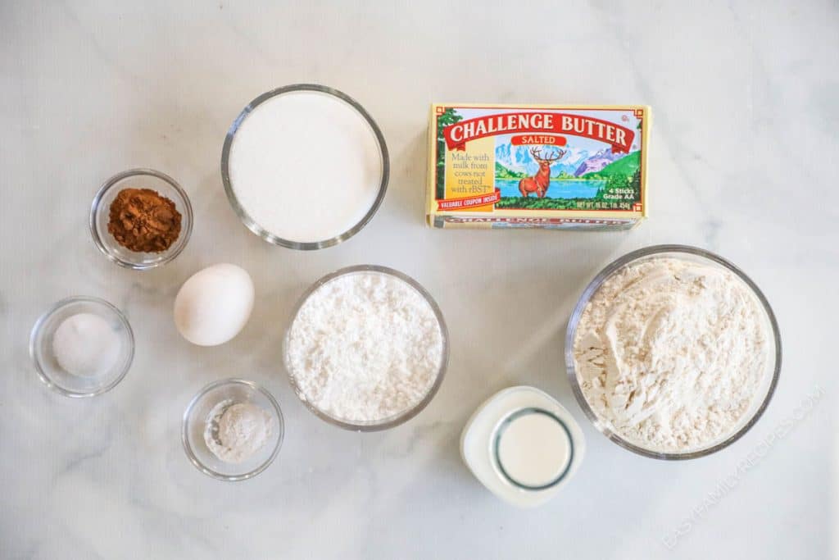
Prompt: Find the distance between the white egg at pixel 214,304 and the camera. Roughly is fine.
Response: about 496 mm

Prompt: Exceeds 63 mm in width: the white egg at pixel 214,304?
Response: no

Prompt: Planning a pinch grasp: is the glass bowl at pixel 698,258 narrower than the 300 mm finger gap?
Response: yes

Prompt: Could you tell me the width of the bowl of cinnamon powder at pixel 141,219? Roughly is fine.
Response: about 64 mm

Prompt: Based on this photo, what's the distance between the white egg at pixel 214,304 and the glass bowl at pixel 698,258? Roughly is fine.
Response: about 293 mm

